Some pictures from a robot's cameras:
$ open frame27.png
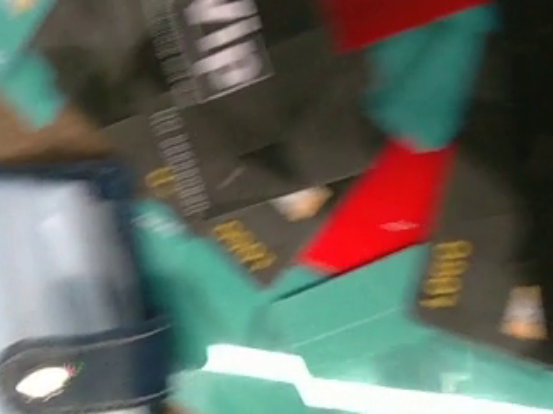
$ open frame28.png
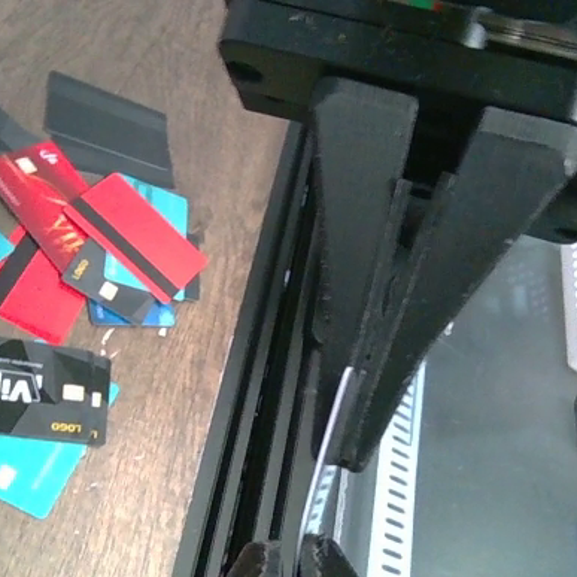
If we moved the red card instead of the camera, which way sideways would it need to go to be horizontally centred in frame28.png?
right
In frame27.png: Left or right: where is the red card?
right
